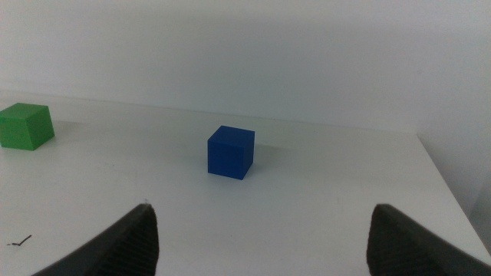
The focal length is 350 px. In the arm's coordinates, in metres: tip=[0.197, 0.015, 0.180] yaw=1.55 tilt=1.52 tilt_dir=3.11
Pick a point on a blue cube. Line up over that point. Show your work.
Blue cube: pixel (231, 142)
Where the gripper would land: below the image
Offset right in the image ≈ -0.020 m
Offset up in the image ≈ 0.315 m
Image right, in the arm's axes = (cos(yaw), sin(yaw)) = (cos(1.55), sin(1.55)) = (0.021, 1.000)
Image up, in the arm's axes = (-sin(yaw), cos(yaw)) = (-1.000, 0.021)
Move = offset right * image right + offset up * image up = -0.020 * (0.021, 1.000) + 0.315 * (-1.000, 0.021) = (-0.315, -0.013) m
Goal = tip + move = (0.197, 0.015) + (-0.315, -0.013) = (-0.118, 0.002) m
Distance to move = sqrt((-0.315)^2 + (-0.013)^2) = 0.315 m
Already lined up (within 0.02 m)? 0.315 >= 0.02, so no
